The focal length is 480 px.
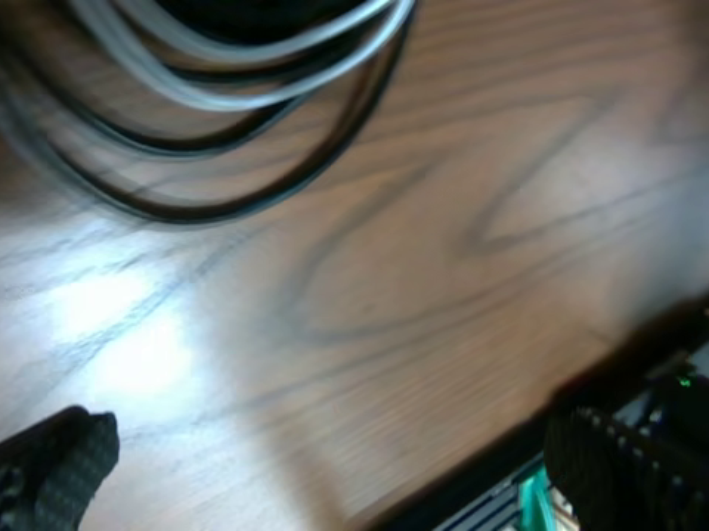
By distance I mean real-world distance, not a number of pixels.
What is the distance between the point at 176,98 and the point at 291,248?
63 mm

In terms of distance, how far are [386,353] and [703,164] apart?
0.247 metres

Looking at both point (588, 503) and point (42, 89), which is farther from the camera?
point (42, 89)

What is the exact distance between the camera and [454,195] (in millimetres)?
205

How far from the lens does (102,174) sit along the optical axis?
0.426 feet

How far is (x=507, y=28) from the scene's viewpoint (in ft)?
0.605

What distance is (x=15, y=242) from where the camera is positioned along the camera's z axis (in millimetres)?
125

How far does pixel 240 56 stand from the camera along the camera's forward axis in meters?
0.132

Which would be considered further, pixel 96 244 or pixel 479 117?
pixel 479 117

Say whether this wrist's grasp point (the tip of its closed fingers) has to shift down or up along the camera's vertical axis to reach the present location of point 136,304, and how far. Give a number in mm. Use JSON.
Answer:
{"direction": "up", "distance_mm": 21}

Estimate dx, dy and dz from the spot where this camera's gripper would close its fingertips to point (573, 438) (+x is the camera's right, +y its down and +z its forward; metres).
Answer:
(0.048, 0.000, 0.000)

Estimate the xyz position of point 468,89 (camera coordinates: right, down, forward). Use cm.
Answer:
(4.4, -6.8, 18.6)

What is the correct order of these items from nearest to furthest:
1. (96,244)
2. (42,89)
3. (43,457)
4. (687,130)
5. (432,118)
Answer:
(43,457) → (42,89) → (96,244) → (432,118) → (687,130)

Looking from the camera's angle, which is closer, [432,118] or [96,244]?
[96,244]

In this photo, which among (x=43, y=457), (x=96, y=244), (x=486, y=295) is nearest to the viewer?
(x=43, y=457)

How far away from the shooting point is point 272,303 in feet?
0.582

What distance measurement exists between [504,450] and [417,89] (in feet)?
0.800

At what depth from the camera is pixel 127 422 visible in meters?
0.164

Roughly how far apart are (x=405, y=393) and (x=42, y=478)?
0.609 ft

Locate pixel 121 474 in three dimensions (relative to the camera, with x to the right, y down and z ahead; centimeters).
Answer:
(-8.6, 7.7, 17.2)

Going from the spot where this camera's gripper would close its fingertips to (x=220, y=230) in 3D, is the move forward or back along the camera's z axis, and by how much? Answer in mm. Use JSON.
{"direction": "forward", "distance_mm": 60}

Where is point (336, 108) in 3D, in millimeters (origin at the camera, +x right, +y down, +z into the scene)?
(-6, -52, 159)

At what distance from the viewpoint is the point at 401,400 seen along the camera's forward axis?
0.796 ft

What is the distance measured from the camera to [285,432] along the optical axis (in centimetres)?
20.8

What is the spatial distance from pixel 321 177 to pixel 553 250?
0.151 meters

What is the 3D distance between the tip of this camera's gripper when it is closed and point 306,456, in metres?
0.139
